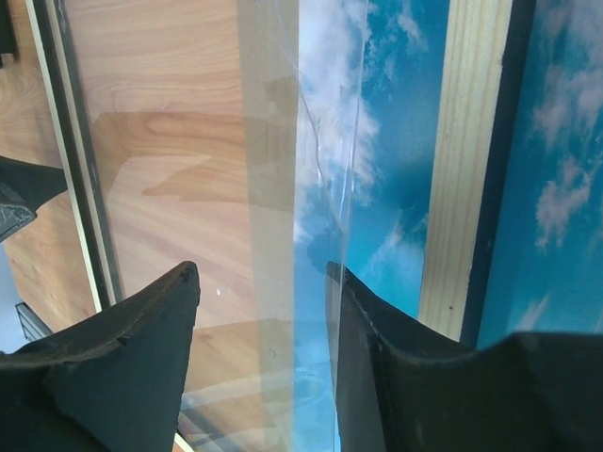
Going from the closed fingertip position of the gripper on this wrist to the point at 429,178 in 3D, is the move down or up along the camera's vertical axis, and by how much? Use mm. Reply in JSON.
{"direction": "up", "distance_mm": 34}

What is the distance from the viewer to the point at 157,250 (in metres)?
0.308

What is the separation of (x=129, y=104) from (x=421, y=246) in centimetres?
22.0

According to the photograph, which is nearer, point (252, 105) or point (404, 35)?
point (404, 35)

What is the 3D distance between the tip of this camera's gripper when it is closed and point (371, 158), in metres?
0.062

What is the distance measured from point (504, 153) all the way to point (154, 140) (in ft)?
0.708

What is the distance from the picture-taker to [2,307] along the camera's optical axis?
29.31 inches

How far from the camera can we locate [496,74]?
10.5cm

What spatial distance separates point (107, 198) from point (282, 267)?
0.676 feet

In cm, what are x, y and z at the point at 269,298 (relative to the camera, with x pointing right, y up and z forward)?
(-1.8, -4.1, 22.8)

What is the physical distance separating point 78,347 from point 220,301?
0.662 ft

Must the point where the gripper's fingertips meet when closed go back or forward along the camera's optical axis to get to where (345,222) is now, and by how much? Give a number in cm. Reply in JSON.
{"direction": "forward", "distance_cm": 2.8}

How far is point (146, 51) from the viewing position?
241 mm

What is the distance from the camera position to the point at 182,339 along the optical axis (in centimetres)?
11.8

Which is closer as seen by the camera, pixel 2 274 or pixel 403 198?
pixel 403 198

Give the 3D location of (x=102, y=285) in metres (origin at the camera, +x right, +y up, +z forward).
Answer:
(-0.196, -0.059, 0.382)

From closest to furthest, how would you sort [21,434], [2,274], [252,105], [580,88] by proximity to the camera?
[21,434]
[580,88]
[252,105]
[2,274]

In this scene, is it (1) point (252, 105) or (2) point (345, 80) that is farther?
(1) point (252, 105)

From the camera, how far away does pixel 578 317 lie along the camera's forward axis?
131mm

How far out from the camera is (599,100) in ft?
0.367

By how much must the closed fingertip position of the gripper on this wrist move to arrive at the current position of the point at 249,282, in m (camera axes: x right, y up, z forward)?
(-0.015, -0.017, 0.094)

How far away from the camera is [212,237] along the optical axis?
25.4 centimetres

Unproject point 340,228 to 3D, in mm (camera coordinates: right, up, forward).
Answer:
(17, -1, 179)

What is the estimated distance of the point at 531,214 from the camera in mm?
131

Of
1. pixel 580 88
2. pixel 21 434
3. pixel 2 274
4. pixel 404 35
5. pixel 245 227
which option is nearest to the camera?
pixel 21 434

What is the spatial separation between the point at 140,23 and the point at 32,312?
0.666 m

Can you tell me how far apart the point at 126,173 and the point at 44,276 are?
36.6 centimetres
